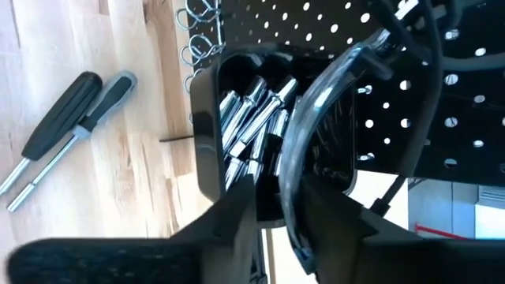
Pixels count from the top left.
If horizontal pixel positions are counted from the image's right edge, is the black screwdriver at [71, 106]'s value larger or smaller than the gripper's?

Larger.

Is the black screwdriver at [71, 106] neither right of the centre nor in the exact middle of the photo?

Yes.

